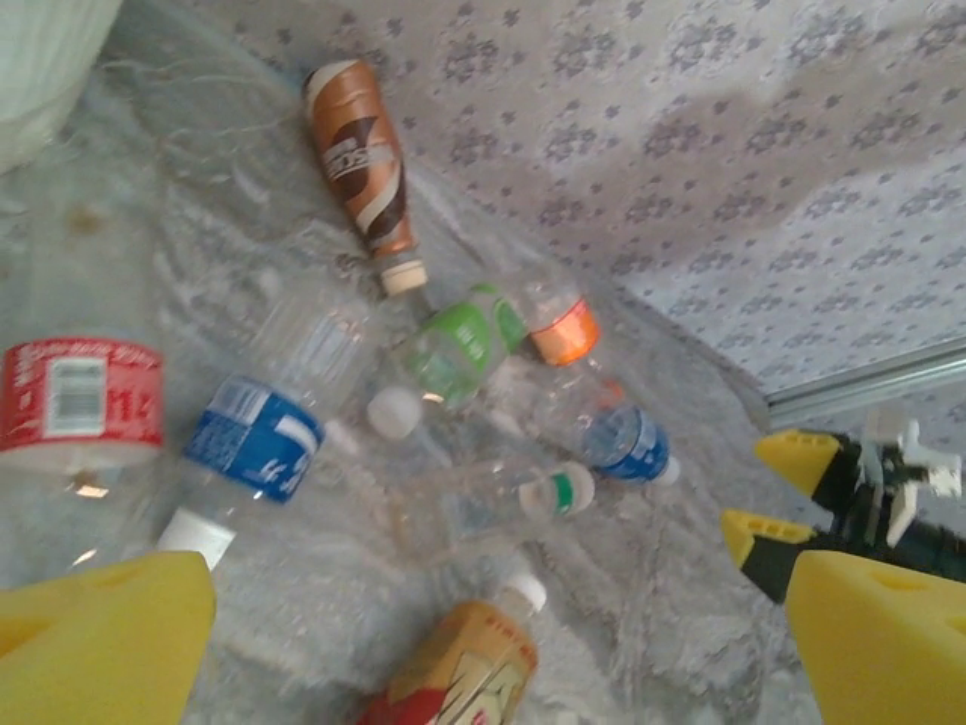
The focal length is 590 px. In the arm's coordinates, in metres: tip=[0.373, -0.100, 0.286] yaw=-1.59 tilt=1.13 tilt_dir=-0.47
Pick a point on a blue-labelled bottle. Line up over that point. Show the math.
Blue-labelled bottle: pixel (260, 431)
Going straight down, the gripper lands at: (104, 648)
Error right in the picture ≈ 0.028 m
Error up in the picture ≈ 0.096 m
Picture right, in the arm's axes = (cos(yaw), sin(yaw)) = (cos(-1.59), sin(-1.59)) = (-0.019, -1.000)
Picture up, in the arm's axes = (-sin(yaw), cos(yaw)) = (1.000, -0.019)
Move = error right * picture right + error up * picture up = 0.028 * (-0.019, -1.000) + 0.096 * (1.000, -0.019) = (0.095, -0.030) m
Goal = tip + move = (0.373, -0.100) + (0.095, -0.030) = (0.468, -0.130) m
Distance to move = sqrt(0.095^2 + (-0.030)^2) = 0.100 m
Lined up to begin with (within 0.02 m)? 0.100 >= 0.02, so no
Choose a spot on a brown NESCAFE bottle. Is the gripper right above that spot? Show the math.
Brown NESCAFE bottle: pixel (356, 142)
Going straight down, the gripper lands at: (104, 648)
Error right in the picture ≈ 0.054 m
Error up in the picture ≈ 0.318 m
Picture right, in the arm's axes = (cos(yaw), sin(yaw)) = (cos(-1.59), sin(-1.59)) = (-0.019, -1.000)
Picture up, in the arm's axes = (-sin(yaw), cos(yaw)) = (1.000, -0.019)
Move = error right * picture right + error up * picture up = 0.054 * (-0.019, -1.000) + 0.318 * (1.000, -0.019) = (0.317, -0.060) m
Goal = tip + move = (0.373, -0.100) + (0.317, -0.060) = (0.690, -0.160) m
Distance to move = sqrt(0.317^2 + (-0.060)^2) = 0.323 m
Lined up (within 0.02 m)? 0.323 >= 0.02, so no
